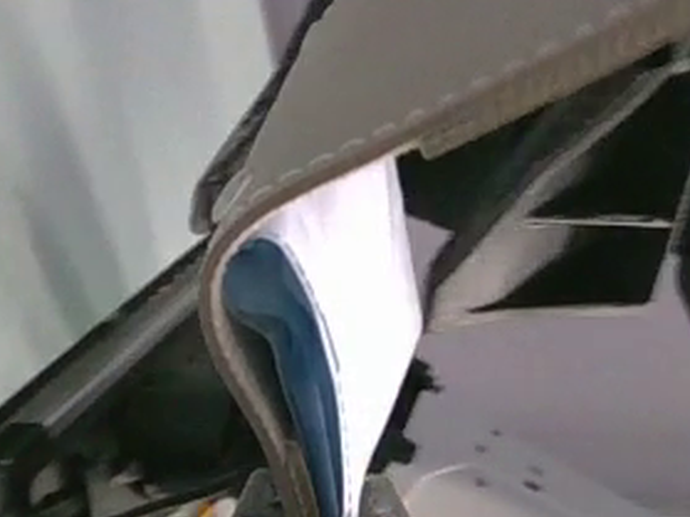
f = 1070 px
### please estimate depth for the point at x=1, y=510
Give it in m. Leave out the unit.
0.46

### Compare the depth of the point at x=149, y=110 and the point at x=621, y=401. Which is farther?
point at x=621, y=401

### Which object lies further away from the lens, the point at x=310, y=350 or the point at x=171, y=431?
point at x=171, y=431

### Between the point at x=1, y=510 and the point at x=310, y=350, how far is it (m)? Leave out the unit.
0.39

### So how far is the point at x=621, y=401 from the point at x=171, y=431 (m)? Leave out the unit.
0.41

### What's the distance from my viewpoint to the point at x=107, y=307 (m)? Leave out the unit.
0.55

